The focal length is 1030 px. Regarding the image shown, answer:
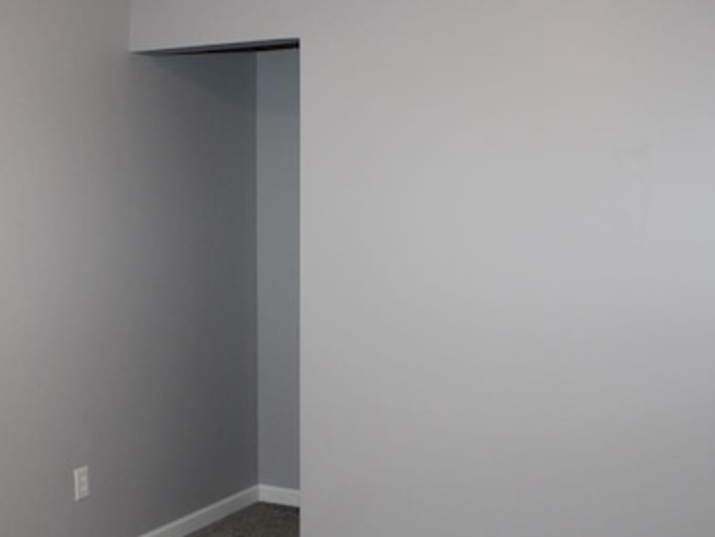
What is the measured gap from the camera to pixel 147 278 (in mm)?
4150

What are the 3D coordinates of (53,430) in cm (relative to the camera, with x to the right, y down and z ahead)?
(-110, 59, 371)

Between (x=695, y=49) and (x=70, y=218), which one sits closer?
(x=695, y=49)

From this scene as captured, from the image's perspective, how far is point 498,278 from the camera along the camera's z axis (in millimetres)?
3444

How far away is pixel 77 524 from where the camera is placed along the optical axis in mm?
3831

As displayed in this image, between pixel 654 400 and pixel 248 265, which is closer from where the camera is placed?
pixel 654 400

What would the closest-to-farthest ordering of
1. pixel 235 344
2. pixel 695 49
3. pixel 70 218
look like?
pixel 695 49 → pixel 70 218 → pixel 235 344

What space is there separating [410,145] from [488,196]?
33 cm

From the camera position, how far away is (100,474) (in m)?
3.93

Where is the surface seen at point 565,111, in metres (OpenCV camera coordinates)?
(0.67, -0.51, 3.32)

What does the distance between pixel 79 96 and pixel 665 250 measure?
2.15 meters

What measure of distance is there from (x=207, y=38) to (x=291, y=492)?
220 cm

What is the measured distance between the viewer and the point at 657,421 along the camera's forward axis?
10.6 feet

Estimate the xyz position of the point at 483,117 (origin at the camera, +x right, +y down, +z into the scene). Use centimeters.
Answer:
(42, -50, 344)

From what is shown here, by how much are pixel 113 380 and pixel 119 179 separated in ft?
2.57

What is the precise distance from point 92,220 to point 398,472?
147 cm

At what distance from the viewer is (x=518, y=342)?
3422 millimetres

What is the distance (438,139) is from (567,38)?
0.54 meters

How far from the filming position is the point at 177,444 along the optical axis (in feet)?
14.3

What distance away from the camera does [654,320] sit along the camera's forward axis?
10.6 ft

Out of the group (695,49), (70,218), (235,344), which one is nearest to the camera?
(695,49)

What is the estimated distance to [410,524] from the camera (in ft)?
11.9

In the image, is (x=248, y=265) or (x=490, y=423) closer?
(x=490, y=423)
